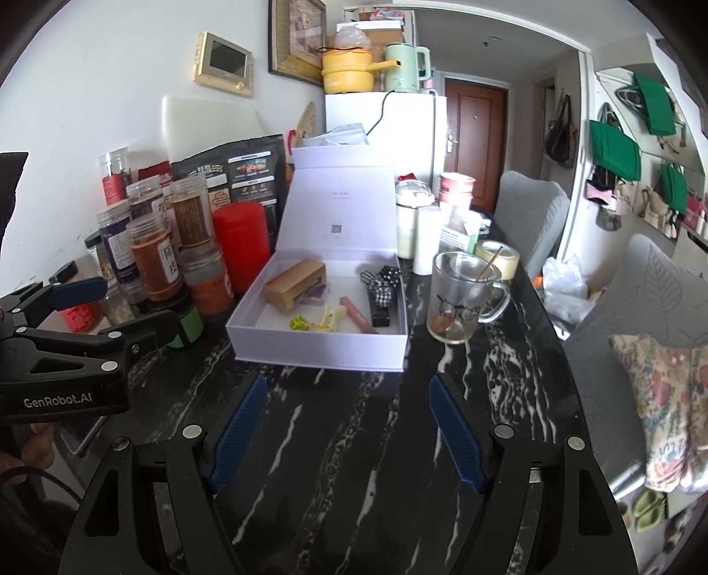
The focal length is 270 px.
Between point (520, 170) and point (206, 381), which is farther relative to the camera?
point (520, 170)

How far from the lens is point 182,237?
13.78 inches

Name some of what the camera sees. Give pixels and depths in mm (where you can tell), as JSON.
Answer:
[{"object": "glass mug", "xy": [460, 299]}, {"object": "checked scrunchie", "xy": [381, 283], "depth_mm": 394}, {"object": "floral cushion", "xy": [664, 398]}, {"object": "yellow-green ball", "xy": [300, 323], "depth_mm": 366}, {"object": "black marble table", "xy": [345, 442], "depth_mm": 250}, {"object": "open white box", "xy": [319, 350], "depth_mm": 317}]

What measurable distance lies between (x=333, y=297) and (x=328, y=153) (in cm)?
32.0

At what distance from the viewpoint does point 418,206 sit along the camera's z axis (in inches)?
19.64

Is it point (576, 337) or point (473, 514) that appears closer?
point (473, 514)

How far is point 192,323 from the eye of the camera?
1.166 ft

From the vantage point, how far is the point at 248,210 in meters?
0.413

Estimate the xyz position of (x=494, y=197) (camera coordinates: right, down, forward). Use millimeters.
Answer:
(2130, -1509, 3336)

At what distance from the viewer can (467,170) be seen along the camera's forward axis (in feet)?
10.706

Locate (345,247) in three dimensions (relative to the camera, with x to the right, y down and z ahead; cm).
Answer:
(-0.4, -9.8, 47.8)

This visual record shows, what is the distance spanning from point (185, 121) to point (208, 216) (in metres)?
0.314

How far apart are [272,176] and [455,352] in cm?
45.6

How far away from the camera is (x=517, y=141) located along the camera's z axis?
8.174 feet

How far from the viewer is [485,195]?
336.8 centimetres

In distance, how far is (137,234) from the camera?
0.264 m

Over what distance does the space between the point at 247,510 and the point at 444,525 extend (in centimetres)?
17.7
